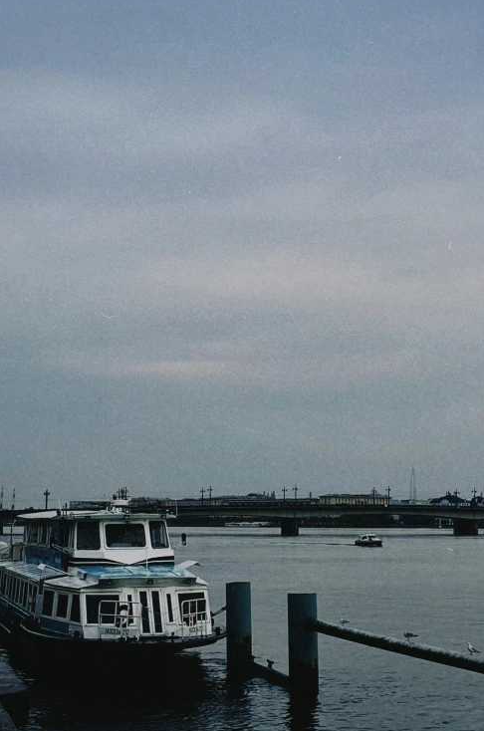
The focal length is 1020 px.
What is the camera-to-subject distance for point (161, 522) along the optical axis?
38.8 metres

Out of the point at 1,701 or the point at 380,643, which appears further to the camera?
the point at 380,643

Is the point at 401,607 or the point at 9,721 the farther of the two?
the point at 401,607

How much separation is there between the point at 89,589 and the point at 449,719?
39.9ft

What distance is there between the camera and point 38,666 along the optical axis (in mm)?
37138

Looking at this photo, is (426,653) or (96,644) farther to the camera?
(96,644)

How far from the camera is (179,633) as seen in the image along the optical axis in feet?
111

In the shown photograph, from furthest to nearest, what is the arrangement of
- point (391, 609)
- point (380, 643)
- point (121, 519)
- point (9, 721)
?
point (391, 609) → point (121, 519) → point (380, 643) → point (9, 721)

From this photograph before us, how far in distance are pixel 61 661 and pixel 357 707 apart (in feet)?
32.4

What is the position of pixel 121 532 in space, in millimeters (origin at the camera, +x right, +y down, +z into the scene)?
(-4469, 6222, 38164)

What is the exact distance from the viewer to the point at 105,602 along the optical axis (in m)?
33.6

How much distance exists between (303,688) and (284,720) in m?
1.30

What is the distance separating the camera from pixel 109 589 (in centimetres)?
3385

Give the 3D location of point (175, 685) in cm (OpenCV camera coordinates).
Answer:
(-227, 1097, 3511)

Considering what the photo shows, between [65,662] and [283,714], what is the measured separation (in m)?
7.95

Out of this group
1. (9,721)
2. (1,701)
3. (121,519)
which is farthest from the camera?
(121,519)

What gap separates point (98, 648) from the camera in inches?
1297

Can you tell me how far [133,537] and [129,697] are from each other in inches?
269

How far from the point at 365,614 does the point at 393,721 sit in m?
28.8

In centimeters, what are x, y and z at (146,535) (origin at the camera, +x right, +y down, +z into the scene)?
(-354, 633, 3816)

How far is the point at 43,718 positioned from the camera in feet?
98.8

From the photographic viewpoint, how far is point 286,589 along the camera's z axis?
77.5 meters

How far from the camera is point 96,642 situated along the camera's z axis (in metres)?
32.9
